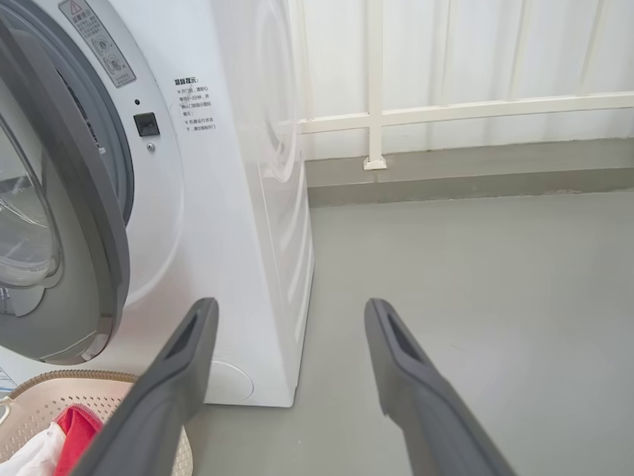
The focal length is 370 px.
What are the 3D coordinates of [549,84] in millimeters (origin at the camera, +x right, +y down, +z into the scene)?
(705, -462, 1237)

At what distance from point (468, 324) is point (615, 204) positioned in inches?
27.92

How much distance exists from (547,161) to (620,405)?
860 mm

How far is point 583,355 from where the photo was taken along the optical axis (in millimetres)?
658

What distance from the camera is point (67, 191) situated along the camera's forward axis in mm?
260

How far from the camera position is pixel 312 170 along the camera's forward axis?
1.353 meters

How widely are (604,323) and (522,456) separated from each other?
36.0 cm

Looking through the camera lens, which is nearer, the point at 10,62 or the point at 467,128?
the point at 10,62

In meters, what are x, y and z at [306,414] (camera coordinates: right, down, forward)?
(-0.018, 0.294, 0.590)

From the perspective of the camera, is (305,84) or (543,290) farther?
(305,84)

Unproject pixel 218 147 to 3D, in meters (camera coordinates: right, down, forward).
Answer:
(-0.097, -0.088, 0.365)

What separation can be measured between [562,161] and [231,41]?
3.922ft

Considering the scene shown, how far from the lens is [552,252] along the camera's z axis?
3.102 ft

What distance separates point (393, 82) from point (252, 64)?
972 mm

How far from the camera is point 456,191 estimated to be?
1.218 metres

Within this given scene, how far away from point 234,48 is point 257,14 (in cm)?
9.3

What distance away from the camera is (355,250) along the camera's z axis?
103.9 centimetres

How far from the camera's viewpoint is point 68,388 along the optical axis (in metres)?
0.521

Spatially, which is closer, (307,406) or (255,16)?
(255,16)

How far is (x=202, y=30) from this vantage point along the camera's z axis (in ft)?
1.046

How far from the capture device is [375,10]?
1.126 m

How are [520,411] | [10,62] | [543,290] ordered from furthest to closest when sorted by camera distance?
[543,290]
[520,411]
[10,62]

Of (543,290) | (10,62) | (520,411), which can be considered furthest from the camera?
(543,290)
